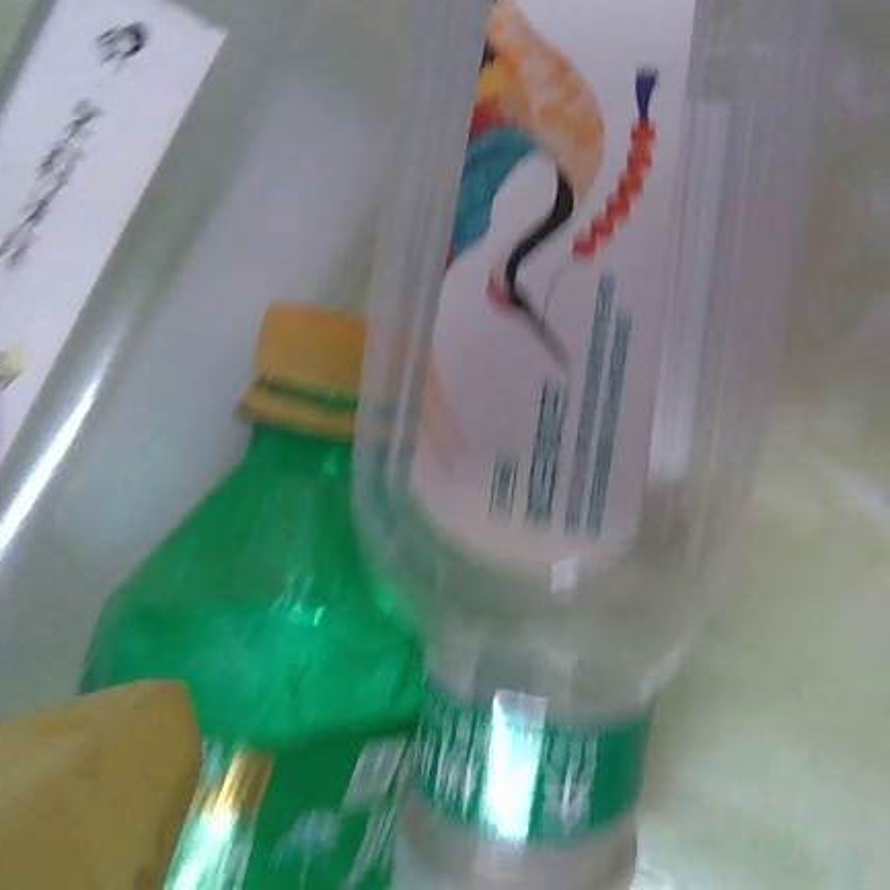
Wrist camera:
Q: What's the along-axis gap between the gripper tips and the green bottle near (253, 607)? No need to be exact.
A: Something like 3 centimeters.
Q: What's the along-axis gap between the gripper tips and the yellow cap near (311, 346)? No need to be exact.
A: Something like 5 centimeters.
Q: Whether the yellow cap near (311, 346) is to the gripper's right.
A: no
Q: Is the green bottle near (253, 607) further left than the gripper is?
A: yes
